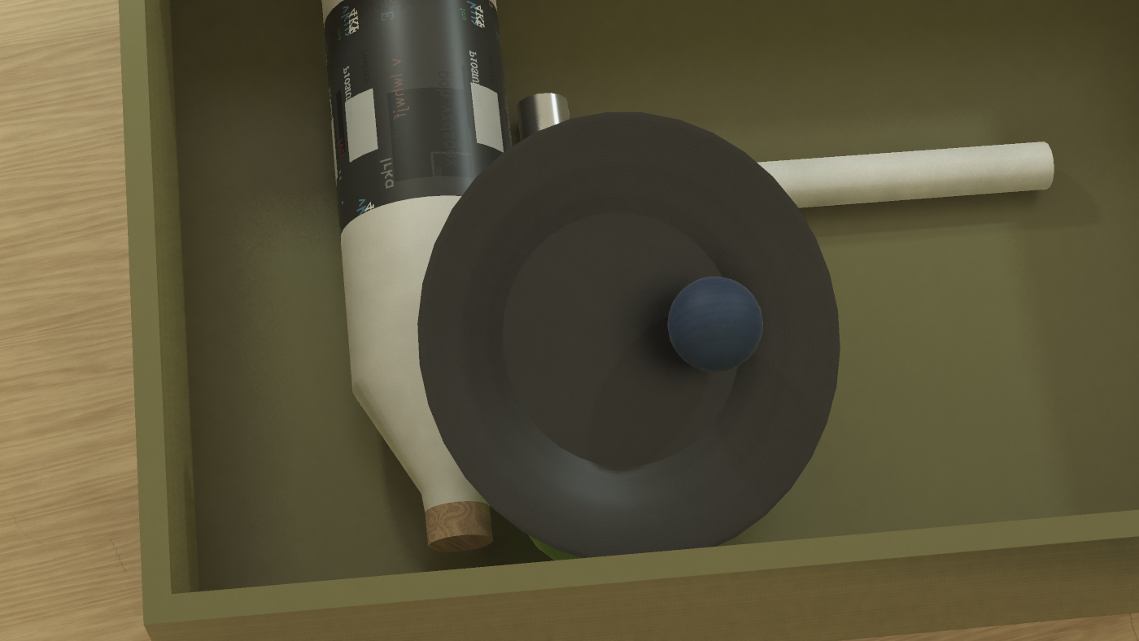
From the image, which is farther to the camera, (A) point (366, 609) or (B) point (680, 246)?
(B) point (680, 246)

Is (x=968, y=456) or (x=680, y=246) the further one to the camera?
(x=968, y=456)

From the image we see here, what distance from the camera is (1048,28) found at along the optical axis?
3.688 feet

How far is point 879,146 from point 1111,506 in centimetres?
22.3

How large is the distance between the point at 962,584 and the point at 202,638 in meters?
0.329

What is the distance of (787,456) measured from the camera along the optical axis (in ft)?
3.081

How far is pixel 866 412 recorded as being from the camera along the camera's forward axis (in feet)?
3.398

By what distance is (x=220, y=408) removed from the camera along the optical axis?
1005mm

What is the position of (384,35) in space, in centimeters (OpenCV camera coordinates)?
(-8.9, -13.8, 99.0)

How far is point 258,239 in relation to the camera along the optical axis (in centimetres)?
103.9

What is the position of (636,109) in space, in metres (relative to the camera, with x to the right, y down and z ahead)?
(0.035, -0.111, 1.084)

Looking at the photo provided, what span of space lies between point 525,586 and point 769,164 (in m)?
0.324

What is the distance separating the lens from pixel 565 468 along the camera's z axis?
913mm

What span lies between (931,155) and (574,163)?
235mm

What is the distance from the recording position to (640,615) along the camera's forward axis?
0.887 metres

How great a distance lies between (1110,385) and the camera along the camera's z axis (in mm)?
1053

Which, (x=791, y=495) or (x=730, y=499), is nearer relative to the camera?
(x=730, y=499)
